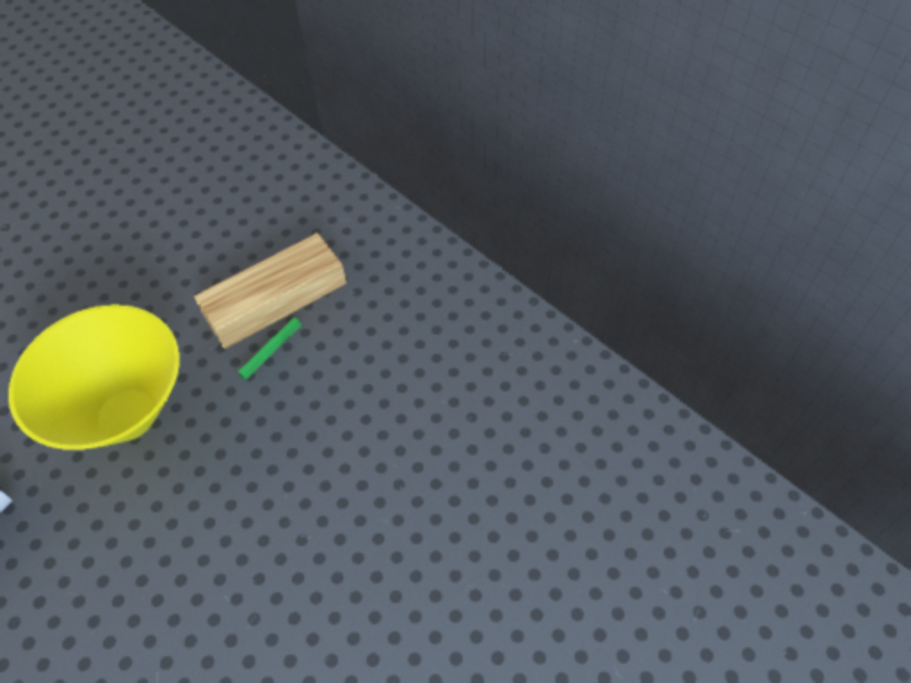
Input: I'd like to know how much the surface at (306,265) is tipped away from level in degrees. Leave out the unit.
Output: 0
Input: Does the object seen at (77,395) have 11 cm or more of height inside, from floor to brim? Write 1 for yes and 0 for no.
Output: 0
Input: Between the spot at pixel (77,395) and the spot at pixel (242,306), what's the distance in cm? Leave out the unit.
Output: 12
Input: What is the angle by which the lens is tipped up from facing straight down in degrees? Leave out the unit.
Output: 33
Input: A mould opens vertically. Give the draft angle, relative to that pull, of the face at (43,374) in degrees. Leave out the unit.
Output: 29
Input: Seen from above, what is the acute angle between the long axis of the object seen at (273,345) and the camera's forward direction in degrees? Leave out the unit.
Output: 39
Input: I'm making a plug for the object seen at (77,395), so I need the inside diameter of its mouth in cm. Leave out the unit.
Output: 10
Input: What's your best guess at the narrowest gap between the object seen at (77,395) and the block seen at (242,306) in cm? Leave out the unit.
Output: 4
